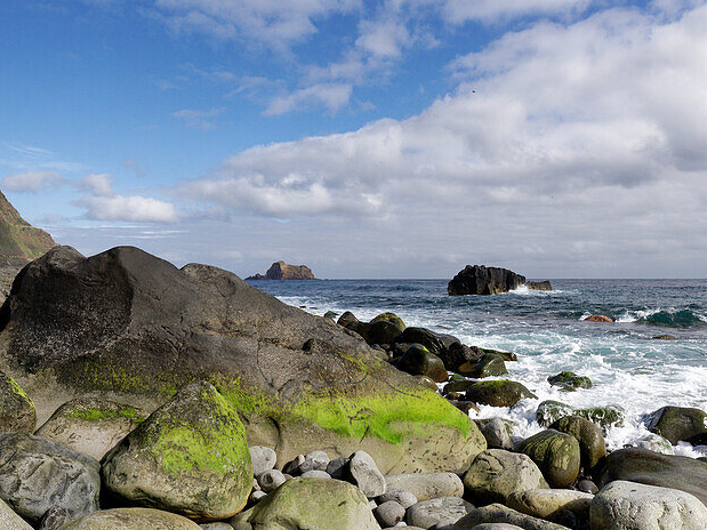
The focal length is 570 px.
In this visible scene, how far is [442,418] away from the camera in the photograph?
734cm

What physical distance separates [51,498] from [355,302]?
144 feet

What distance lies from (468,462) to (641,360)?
10.8m

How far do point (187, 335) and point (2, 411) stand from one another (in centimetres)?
197

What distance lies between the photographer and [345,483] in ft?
16.5

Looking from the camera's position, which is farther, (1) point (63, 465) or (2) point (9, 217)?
(2) point (9, 217)

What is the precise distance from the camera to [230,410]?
18.4ft

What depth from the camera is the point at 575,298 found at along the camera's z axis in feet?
156

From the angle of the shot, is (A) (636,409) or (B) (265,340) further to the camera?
(A) (636,409)

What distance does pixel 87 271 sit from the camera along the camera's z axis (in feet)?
23.2

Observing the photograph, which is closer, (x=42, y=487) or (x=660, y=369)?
(x=42, y=487)

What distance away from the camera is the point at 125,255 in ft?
23.6

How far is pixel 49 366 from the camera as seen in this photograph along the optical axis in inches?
262

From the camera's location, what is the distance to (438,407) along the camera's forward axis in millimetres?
7441

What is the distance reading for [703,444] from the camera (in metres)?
8.42

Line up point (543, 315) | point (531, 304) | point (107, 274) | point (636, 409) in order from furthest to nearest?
point (531, 304) > point (543, 315) > point (636, 409) > point (107, 274)

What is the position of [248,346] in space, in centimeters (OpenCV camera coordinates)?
(-120, 100, 703)

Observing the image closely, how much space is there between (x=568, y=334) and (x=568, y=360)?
6466 mm

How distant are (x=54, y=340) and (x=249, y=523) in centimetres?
334

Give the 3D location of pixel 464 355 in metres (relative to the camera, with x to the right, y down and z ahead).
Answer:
(3.07, 2.52, 15.19)

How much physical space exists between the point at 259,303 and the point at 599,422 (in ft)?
21.1

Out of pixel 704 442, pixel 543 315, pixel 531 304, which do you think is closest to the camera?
pixel 704 442

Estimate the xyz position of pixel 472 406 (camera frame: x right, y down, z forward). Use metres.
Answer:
(2.41, 2.86, 11.06)
